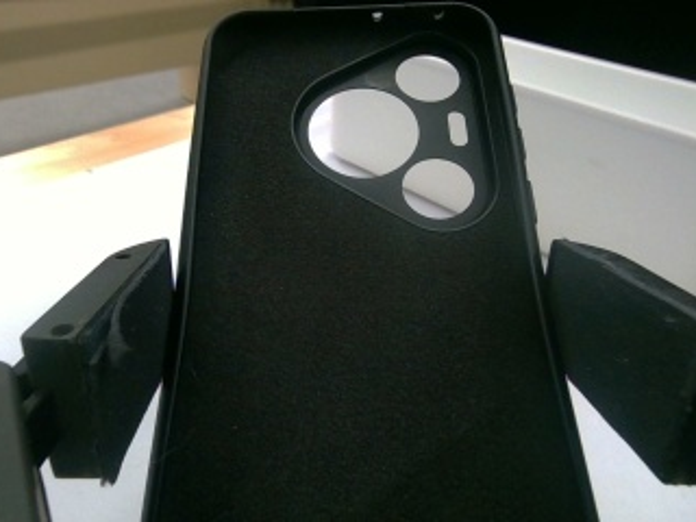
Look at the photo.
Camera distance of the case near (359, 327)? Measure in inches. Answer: 3.5
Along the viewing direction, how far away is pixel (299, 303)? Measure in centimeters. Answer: 9.0
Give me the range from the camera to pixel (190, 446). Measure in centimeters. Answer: 7.6
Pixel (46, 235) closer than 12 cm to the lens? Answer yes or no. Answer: no
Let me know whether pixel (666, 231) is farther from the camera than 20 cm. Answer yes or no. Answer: yes
